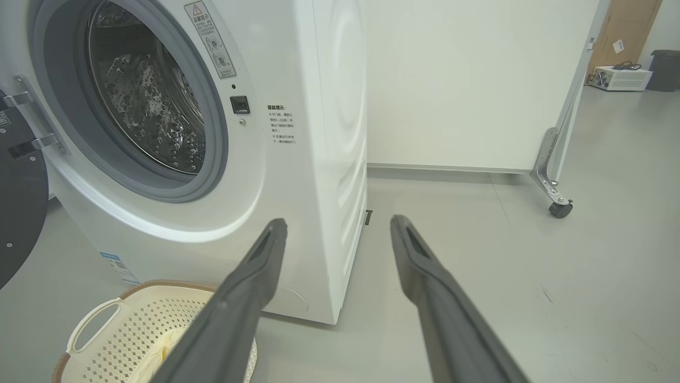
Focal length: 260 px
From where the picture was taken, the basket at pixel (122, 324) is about 19 inches away.
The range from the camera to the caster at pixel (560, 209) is 32 inches.
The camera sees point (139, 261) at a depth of 23 inches.
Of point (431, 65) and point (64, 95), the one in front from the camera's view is point (64, 95).
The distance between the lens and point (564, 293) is 24 inches.
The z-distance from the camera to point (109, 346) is 19 inches.
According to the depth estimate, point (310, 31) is 11 inches from the camera.
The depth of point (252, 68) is 11 inches.
